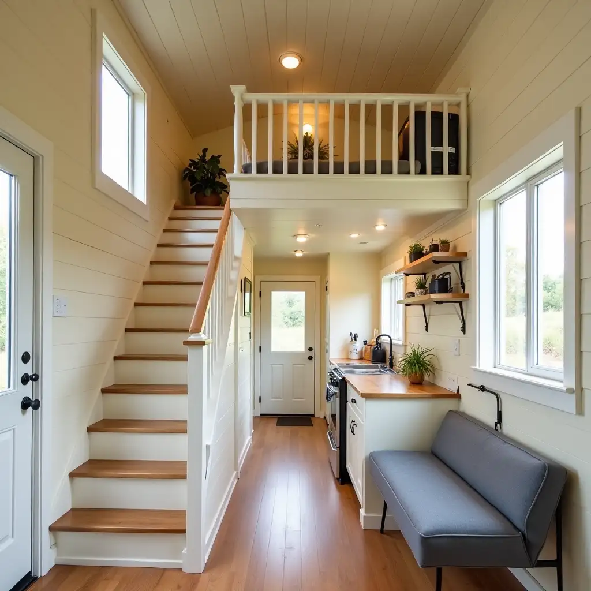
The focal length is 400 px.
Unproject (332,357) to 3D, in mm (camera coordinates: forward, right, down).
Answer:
(5043, 473, 789)

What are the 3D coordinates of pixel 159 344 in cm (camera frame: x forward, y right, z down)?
(325, -112, 40)

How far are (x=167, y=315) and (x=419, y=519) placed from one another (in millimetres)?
2491

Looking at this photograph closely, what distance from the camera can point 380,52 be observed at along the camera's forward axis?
3541 mm

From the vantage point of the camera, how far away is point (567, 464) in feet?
5.60

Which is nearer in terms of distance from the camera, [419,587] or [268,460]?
[419,587]

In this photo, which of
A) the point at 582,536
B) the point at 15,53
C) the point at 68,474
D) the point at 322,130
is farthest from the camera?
the point at 322,130

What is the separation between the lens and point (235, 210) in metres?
2.88

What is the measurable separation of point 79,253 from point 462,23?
3074mm

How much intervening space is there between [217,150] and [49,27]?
10.2 feet

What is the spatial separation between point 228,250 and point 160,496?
5.51 ft

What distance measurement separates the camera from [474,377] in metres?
2.53

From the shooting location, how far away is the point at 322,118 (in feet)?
16.7

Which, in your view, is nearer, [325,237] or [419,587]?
[419,587]

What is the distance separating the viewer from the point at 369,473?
2.68 metres

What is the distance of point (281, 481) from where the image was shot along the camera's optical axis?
339 cm

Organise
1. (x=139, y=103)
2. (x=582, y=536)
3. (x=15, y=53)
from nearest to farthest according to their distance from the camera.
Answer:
(x=582, y=536)
(x=15, y=53)
(x=139, y=103)

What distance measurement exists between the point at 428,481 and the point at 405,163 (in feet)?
6.77

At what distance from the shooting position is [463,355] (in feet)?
8.90

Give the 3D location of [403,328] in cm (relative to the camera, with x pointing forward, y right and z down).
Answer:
(404, 110, 33)

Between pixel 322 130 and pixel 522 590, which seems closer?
pixel 522 590

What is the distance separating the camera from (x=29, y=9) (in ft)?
6.75

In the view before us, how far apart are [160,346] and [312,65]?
10.0ft
